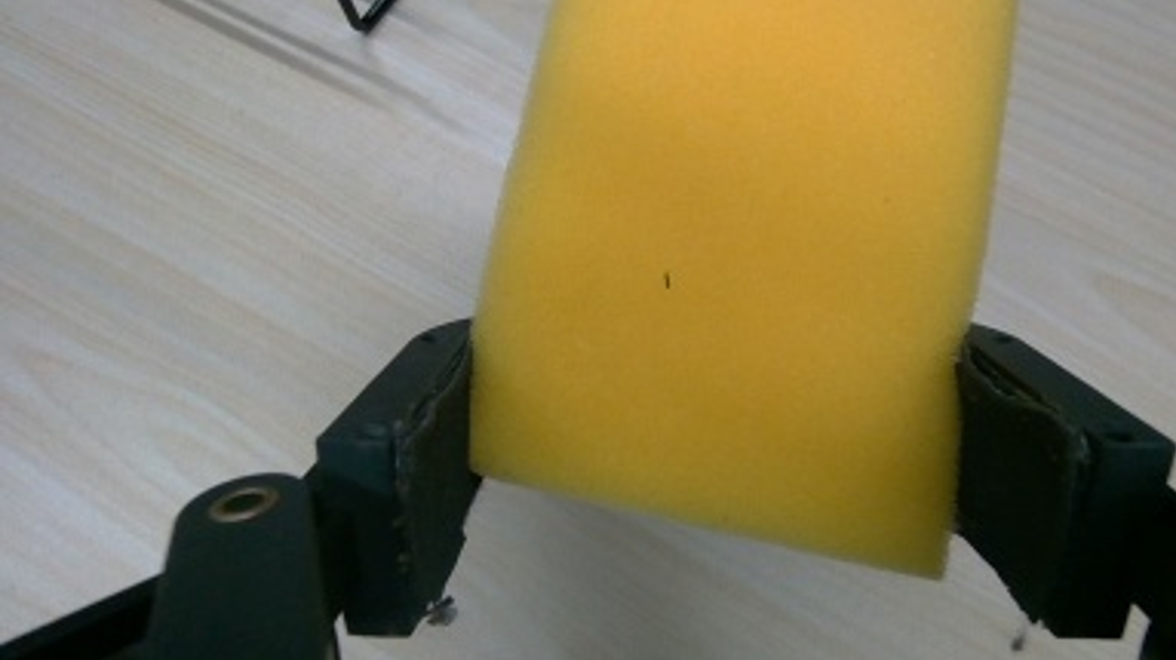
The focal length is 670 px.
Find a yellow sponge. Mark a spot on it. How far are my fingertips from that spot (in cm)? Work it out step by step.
Where the fingertips would meet: pixel (702, 370), depth ≈ 11.2 cm
Yellow sponge: pixel (729, 280), depth ≈ 9.0 cm
Ahead = object depth - fingertip depth = 9.0 - 11.2 = -2.2 cm
Right of the fingertips ≈ 0.2 cm
Down from the fingertips ≈ -1.4 cm
Straight-line distance = sqrt(ahead^2 + right^2 + down^2) = sqrt((-2.2)^2 + 0.2^2 + (-1.4)^2) = 2.6 cm
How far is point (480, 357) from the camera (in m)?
0.093
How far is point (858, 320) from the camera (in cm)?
8.9
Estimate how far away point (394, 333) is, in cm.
20.5
